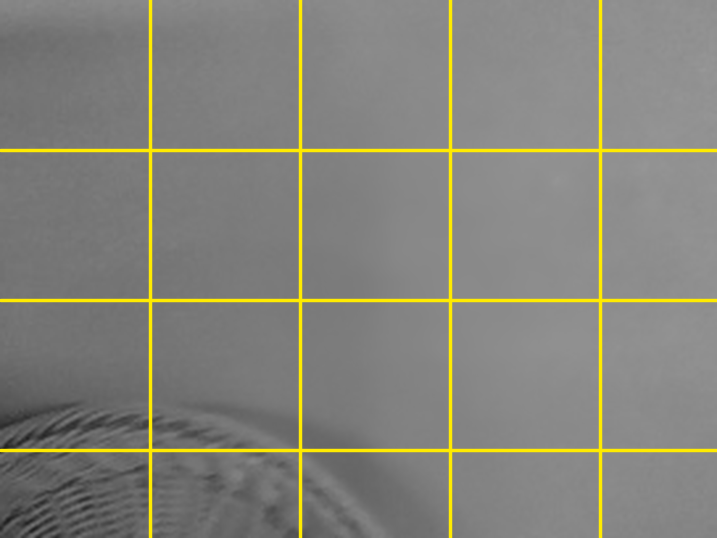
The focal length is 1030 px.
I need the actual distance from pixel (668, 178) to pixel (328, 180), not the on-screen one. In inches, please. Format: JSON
{"result_in": 6.6}
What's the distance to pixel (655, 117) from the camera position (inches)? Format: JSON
{"result_in": 20.6}
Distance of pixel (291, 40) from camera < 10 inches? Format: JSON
{"result": false}
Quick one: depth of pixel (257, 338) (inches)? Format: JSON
{"result_in": 20.3}
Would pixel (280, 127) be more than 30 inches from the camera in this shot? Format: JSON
{"result": false}
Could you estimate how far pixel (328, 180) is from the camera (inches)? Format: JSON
{"result_in": 20.4}
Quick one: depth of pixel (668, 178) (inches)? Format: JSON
{"result_in": 20.6}
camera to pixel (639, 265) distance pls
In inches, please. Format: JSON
{"result_in": 20.6}
